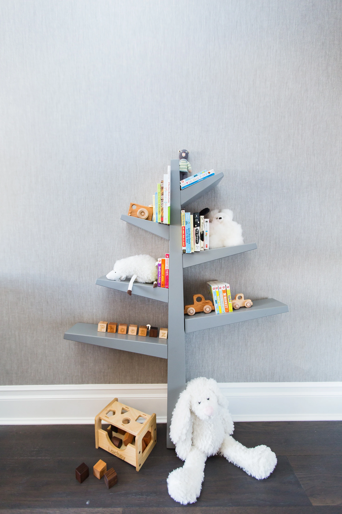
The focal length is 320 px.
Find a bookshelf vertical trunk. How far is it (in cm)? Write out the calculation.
Position in the image: (175, 298)
Edge pixels: (172, 446), (175, 159)
Size in pixels = √((175 − 172)² + (446 − 159)²) = 287 px
Actual size ≈ 118.8 cm
Depth = focal length × actual size / size in pixels = 320 × 118.8 / 287 = 132.5 cm
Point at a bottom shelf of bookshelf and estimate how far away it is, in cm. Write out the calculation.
Position in the image: (117, 340)
Edge pixels: (67, 331), (166, 349)
Size in pixels = √((166 − 67)² + (349 − 331)²) = 101 px
Actual size ≈ 42.4 cm
Depth = focal length × actual size / size in pixels = 320 × 42.4 / 101 = 134.3 cm
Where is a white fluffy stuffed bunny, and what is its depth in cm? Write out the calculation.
Position in the image: (208, 439)
Edge pixels: (192, 380), (199, 495)
Size in pixels = √((199 − 192)² + (495 − 380)²) = 115 px
Actual size ≈ 45.8 cm
Depth = focal length × actual size / size in pixels = 320 × 45.8 / 115 = 127.4 cm
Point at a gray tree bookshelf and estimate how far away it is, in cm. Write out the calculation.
Position in the image: (175, 294)
Edge pixels: (166, 444), (209, 177)
Size in pixels = √((209 − 166)² + (444 − 177)²) = 270 px
Actual size ≈ 111.9 cm
Depth = focal length × actual size / size in pixels = 320 × 111.9 / 270 = 132.6 cm
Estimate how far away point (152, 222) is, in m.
1.32
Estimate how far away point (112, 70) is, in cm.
141.2
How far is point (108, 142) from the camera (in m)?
1.44
